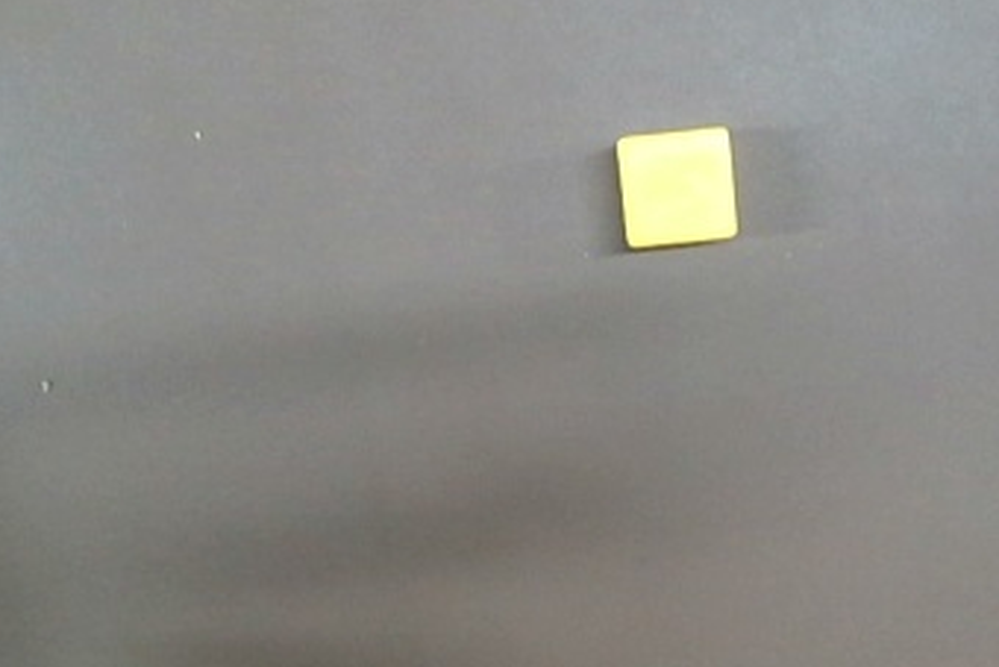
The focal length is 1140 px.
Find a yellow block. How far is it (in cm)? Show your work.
Position in the image: (677, 174)
Edges: (621, 193), (732, 182)
Size in pixels = √((732 − 621)² + (193 − 182)²) = 112 px
Real size ≈ 5.1 cm
Distance = focal length × real size ÷ size in pixels = 1140 × 5.1 ÷ 112 = 51.9 cm
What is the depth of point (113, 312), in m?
0.57
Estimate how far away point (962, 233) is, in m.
0.55
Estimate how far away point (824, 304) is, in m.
0.56
